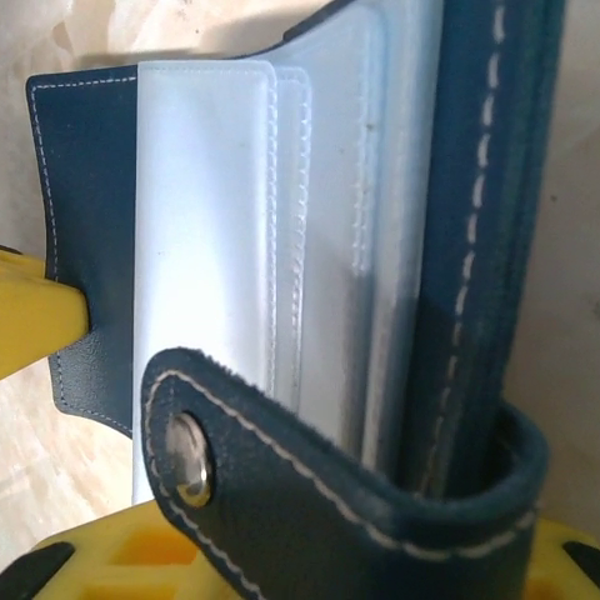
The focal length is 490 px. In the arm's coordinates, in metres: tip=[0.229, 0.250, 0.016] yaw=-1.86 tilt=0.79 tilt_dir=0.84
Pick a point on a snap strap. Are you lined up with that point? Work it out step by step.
Snap strap: at (185, 455)
Spot straight below the gripper: (345, 476)
Offset right in the image ≈ 0.007 m (measured parallel to the ground, though from here the point appears left of the landing spot)
Offset up in the image ≈ 0.021 m
Image right, in the arm's axes = (cos(yaw), sin(yaw)) = (cos(-1.86), sin(-1.86)) = (-0.285, -0.958)
Image up, in the arm's axes = (-sin(yaw), cos(yaw)) = (0.958, -0.285)
Move = offset right × image right + offset up × image up = 0.007 × (-0.285, -0.958) + 0.021 × (0.958, -0.285) = (0.018, -0.013) m
New position = tip + move = (0.229, 0.250) + (0.018, -0.013) = (0.247, 0.237) m
Distance to move = √(0.018² + (-0.013)²) = 0.022 m
Lined up (within 0.02 m)? 0.022 ≥ 0.02, so no
